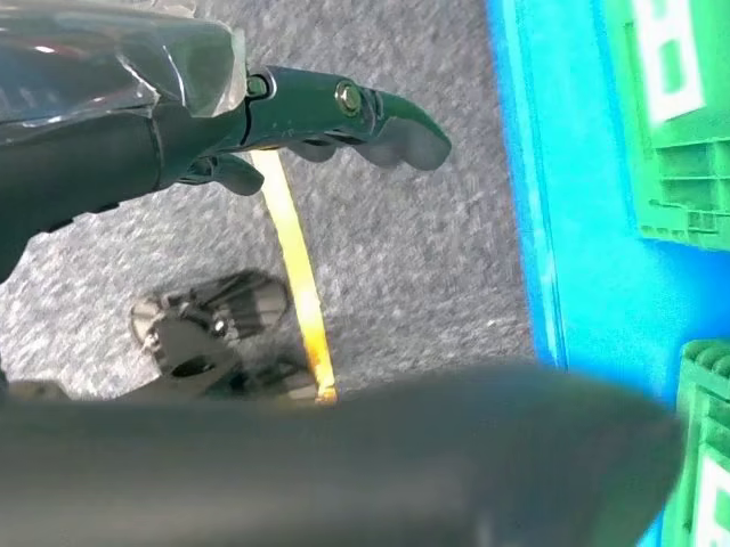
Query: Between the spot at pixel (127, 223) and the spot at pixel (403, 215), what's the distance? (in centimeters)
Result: It's about 36.0cm.
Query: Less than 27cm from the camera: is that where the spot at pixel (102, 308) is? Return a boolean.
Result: False
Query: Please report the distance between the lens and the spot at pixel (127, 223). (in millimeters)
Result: It's 617mm away.
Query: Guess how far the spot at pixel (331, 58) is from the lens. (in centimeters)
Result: Somewhere near 58.7cm.
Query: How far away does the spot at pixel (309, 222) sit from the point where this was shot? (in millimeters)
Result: Around 637mm.
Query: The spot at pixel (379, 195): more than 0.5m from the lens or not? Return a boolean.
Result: True
